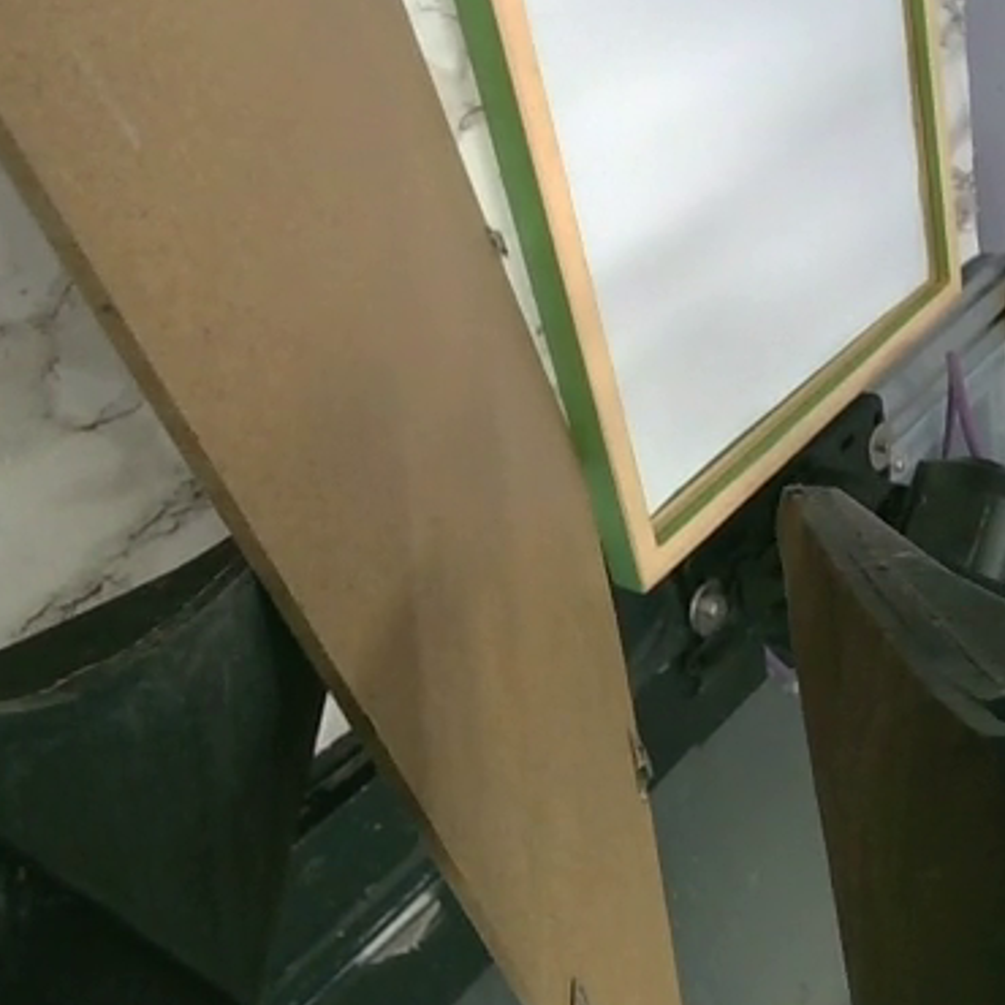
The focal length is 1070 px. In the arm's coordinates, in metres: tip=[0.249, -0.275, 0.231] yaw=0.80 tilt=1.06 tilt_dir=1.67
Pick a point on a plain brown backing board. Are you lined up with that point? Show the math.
Plain brown backing board: at (188, 66)
Where the gripper would land if lowered vertically: (6, 379)
Gap right in the picture ~ -0.043 m (as if seen from straight overhead; perspective puts the point's pixel right of the landing spot)
Gap up in the picture ~ 0.059 m
Picture right, in the arm's axes = (cos(yaw), sin(yaw)) = (cos(0.80), sin(0.80)) = (0.697, 0.717)
Picture up, in the arm's axes = (-sin(yaw), cos(yaw)) = (-0.717, 0.697)
Move = gap right * picture right + gap up * picture up = -0.043 * (0.697, 0.717) + 0.059 * (-0.717, 0.697) = (-0.072, 0.010) m
Goal = tip + move = (0.249, -0.275) + (-0.072, 0.010) = (0.177, -0.265) m
Length of the move = sqrt((-0.072)**2 + 0.010**2) = 0.073 m
Lined up (within 0.02 m)? 0.073 >= 0.02, so no
